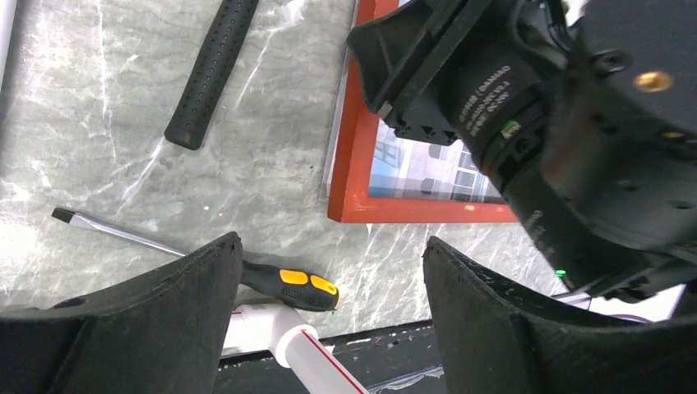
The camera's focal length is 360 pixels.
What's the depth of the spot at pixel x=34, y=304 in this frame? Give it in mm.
That's 198 mm.

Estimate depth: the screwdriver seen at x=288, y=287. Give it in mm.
About 264 mm.

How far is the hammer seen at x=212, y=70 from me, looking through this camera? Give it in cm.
20.8 cm from the camera.

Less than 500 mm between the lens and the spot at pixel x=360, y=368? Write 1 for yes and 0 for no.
1

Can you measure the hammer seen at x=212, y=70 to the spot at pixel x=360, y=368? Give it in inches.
Roughly 12.4 in in a straight line.

